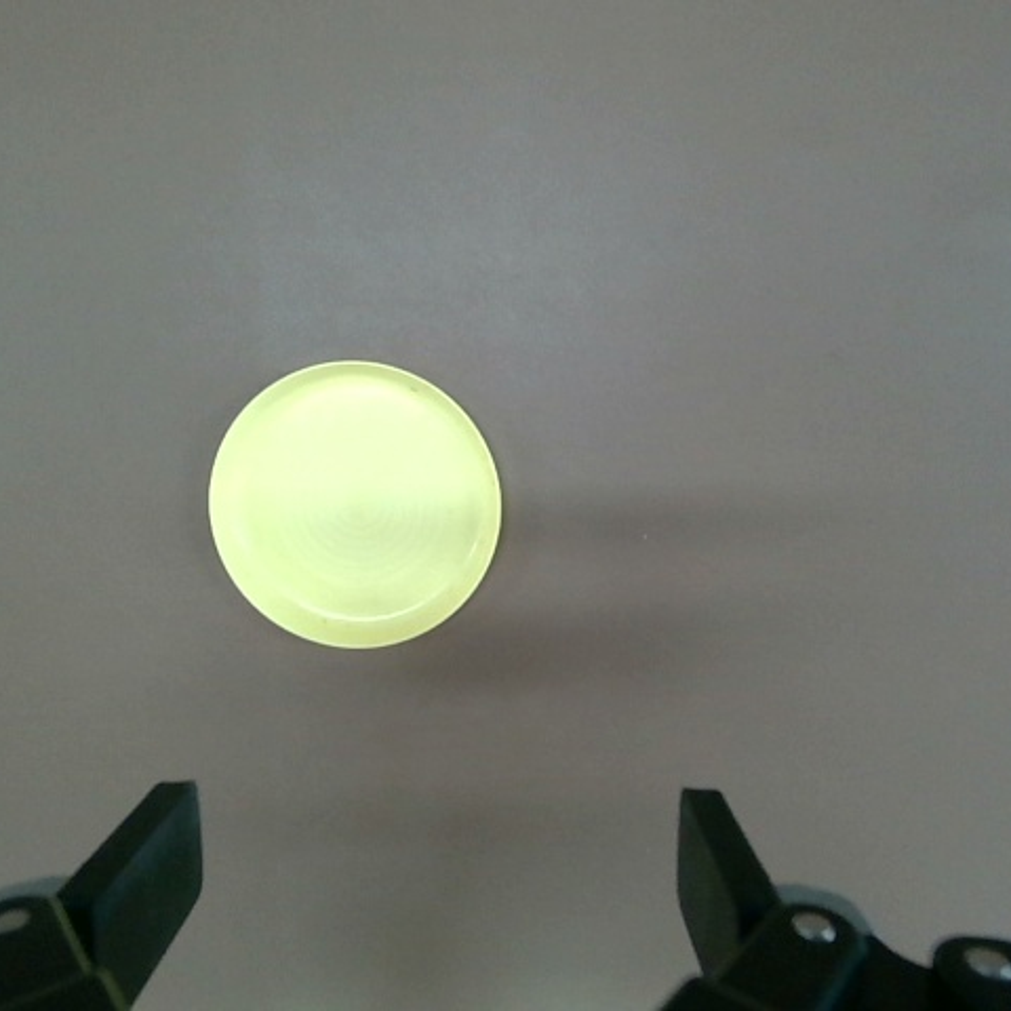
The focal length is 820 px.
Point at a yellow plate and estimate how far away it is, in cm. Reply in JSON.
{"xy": [352, 483], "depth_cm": 53.1}
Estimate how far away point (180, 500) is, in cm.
53.3
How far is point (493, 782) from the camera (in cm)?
56.7
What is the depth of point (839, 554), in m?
0.546
